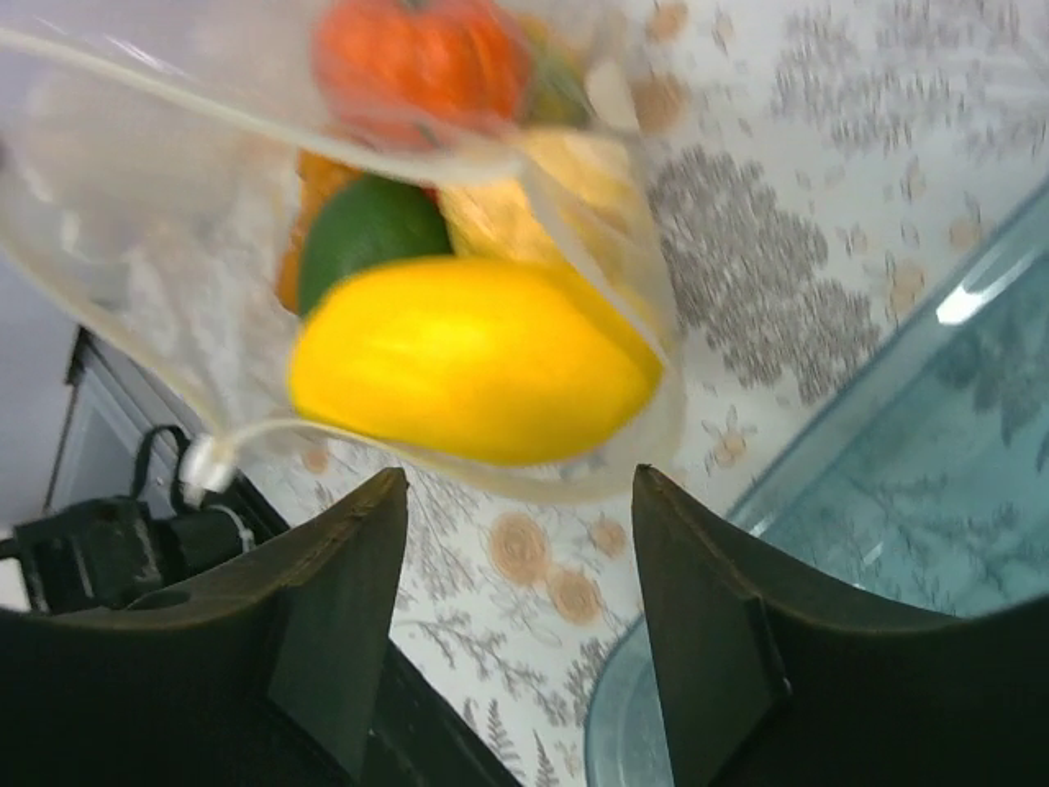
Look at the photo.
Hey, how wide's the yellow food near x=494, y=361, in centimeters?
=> 6.0 cm.
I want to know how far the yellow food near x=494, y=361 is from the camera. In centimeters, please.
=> 18.2 cm.
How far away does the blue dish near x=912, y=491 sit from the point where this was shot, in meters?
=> 0.253 m.
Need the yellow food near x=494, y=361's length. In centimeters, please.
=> 11.1 cm.
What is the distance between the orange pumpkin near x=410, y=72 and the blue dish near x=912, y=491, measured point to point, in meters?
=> 0.243 m.
